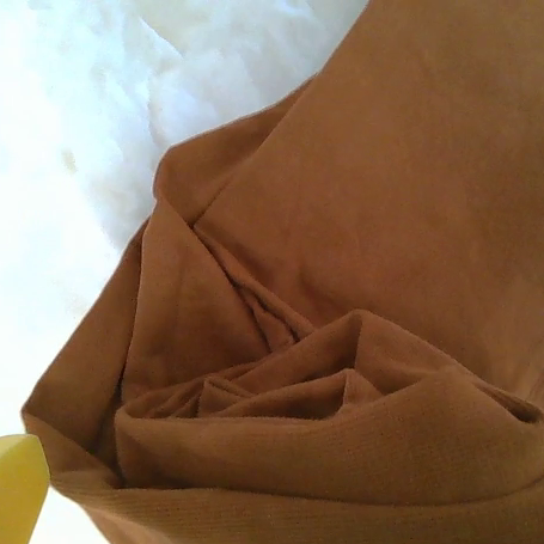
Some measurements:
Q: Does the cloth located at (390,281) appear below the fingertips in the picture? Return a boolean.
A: False.
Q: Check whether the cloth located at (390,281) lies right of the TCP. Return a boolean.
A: true
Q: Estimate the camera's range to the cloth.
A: Somewhere near 21.3 centimeters.
